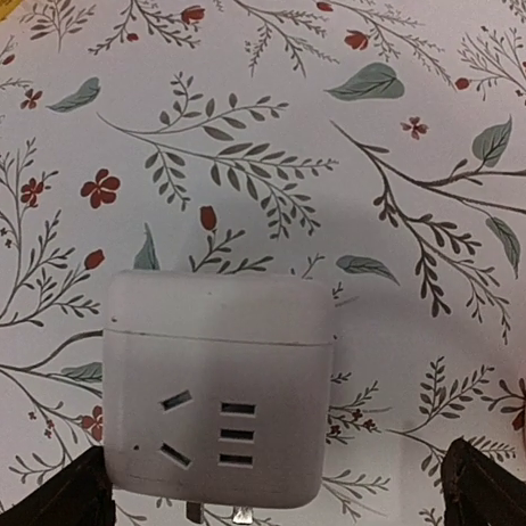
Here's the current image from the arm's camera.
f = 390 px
The white cube-shaped plug adapter located at <219, 359> is positioned to the gripper's left.
To point straight at the white cube-shaped plug adapter located at <219, 359>, the robot's hand shifts in its camera picture up.
In camera coordinates, the white cube-shaped plug adapter located at <219, 359> has a depth of 3.3 inches.
